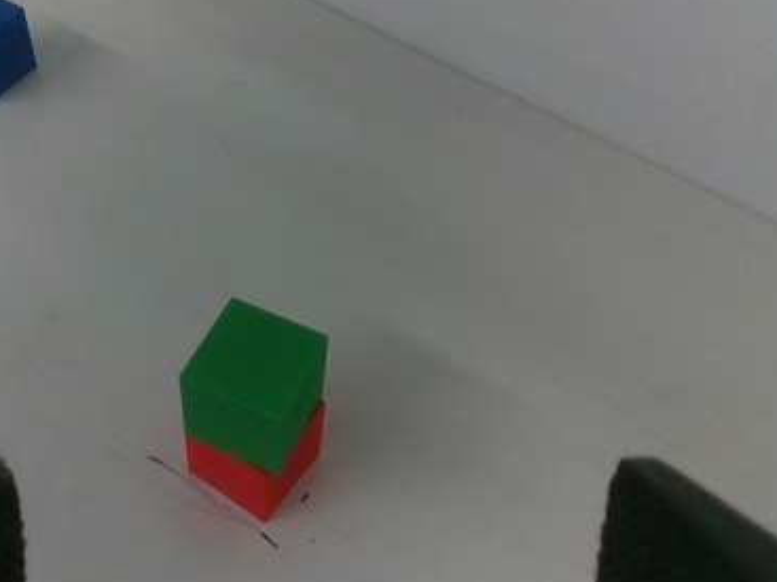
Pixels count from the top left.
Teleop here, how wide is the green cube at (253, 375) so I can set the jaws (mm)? 61 mm wide.
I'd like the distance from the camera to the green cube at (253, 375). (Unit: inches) 16.3 in.
